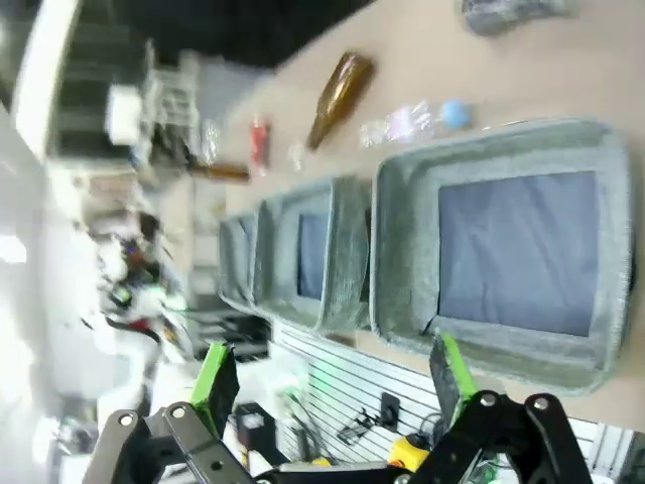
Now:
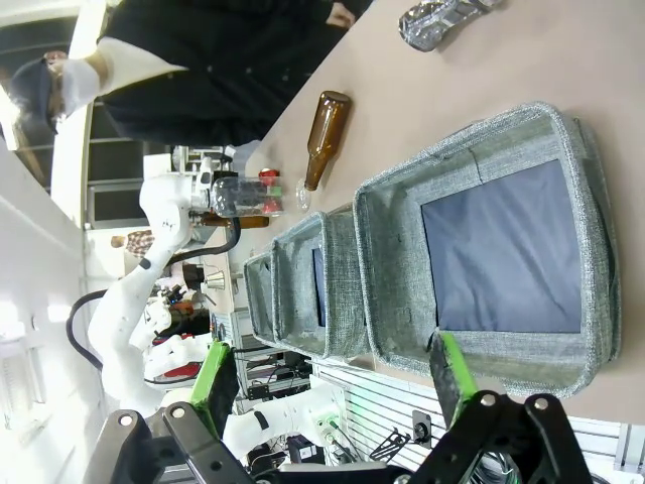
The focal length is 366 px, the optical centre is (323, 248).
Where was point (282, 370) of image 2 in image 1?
[232, 334]
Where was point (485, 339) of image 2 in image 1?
[488, 331]
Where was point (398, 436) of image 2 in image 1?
[366, 417]
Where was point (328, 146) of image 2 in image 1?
[338, 108]
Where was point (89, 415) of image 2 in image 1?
[35, 365]
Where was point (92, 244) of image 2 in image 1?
[50, 181]
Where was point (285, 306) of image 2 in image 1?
[265, 271]
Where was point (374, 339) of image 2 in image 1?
[375, 318]
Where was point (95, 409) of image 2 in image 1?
[41, 358]
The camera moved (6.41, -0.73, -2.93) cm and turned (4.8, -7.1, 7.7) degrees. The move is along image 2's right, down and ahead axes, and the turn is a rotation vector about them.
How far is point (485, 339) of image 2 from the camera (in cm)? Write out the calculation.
Match in image 1: (488, 331)
Lens distortion: too large to triangulate
Depth by eye: about 37.1 cm
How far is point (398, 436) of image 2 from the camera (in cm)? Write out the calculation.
Match in image 1: (366, 417)
Lens distortion: too large to triangulate
Depth by eye: about 68.0 cm
